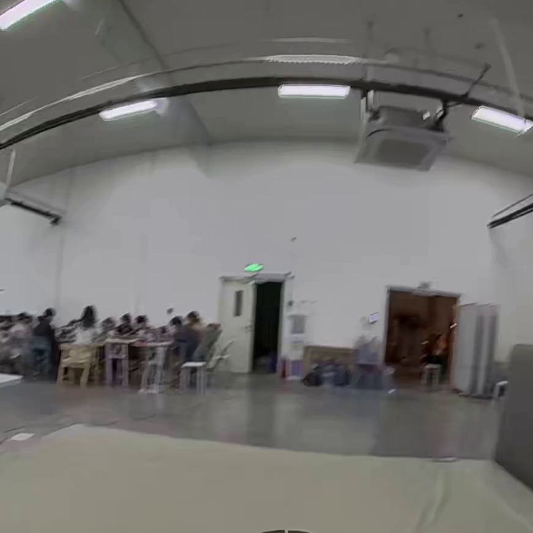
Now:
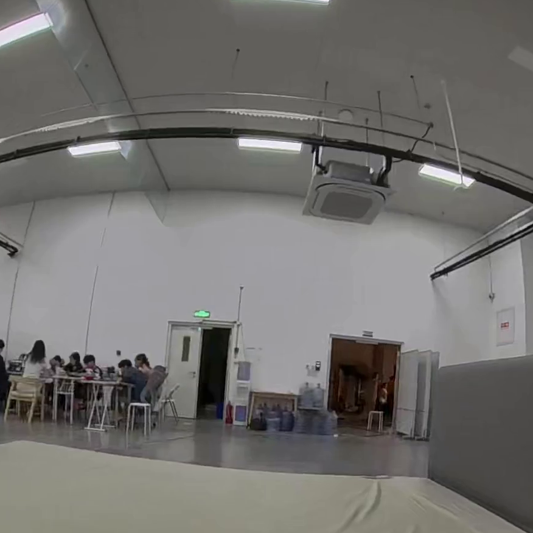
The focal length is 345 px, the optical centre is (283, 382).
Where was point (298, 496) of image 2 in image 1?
[365, 487]
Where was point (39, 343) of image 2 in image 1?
[89, 309]
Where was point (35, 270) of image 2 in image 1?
[80, 236]
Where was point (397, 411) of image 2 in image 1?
[453, 365]
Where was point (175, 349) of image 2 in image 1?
[227, 304]
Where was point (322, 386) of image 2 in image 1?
[378, 339]
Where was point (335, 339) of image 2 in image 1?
[391, 291]
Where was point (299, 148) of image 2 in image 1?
[346, 92]
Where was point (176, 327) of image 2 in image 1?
[227, 282]
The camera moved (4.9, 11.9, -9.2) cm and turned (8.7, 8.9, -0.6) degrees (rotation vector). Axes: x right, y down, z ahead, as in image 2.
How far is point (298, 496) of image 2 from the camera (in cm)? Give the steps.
Same point in image 1: (365, 487)
Lens distortion: small
With the camera's turn undone = (365, 487) rotated by (-8.7, -8.9, 0.6) degrees = (312, 545)
Disparity in y = 545 - 496 = 49 px
Pixels from centre = 545 - 382 = 163 px
Depth = (focal length * move down - pixels from centre * move ahead) / disparity = (345 * 11.9 - 163 * (-9.2)) / 49 = (4105.5 - (-1499.6)) / 49 = 5605.1 / 49 = 114.4 cm
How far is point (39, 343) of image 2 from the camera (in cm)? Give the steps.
Same point in image 1: (89, 309)
Lens distortion: too large to triangulate
Depth by eye: about 460.8 cm
